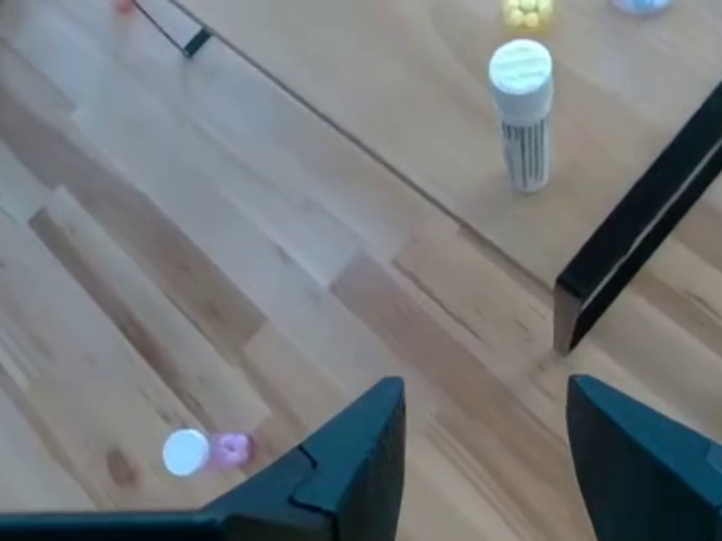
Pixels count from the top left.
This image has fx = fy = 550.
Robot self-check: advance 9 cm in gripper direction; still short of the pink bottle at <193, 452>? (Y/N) Y
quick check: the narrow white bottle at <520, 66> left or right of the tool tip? Right
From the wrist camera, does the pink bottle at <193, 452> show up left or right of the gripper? Left
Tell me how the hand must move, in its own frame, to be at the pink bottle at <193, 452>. Left by 15.9 cm / down by 13.9 cm / forward by 17.4 cm
